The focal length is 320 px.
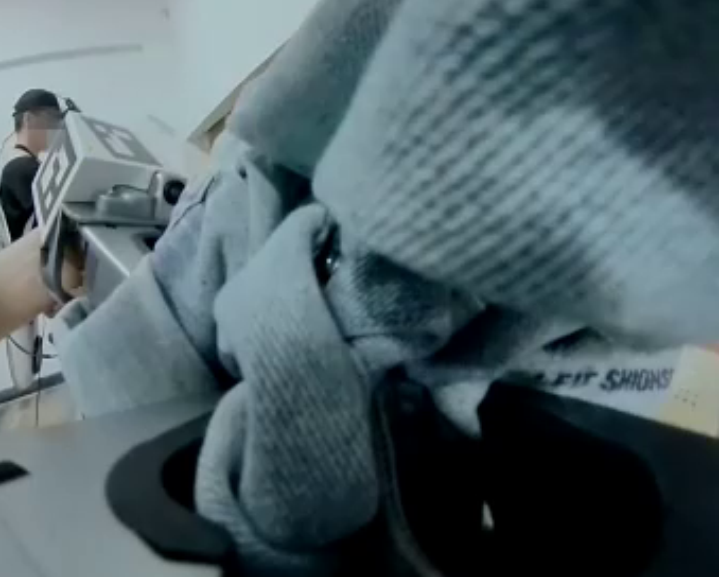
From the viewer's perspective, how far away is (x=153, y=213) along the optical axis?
0.635 ft

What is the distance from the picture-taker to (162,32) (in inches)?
61.75

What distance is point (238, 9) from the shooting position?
730 millimetres

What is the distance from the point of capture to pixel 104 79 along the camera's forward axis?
59.27 inches

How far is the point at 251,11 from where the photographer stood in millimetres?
674

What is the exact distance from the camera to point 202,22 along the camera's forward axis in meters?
1.012

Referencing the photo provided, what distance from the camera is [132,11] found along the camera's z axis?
1.420 meters
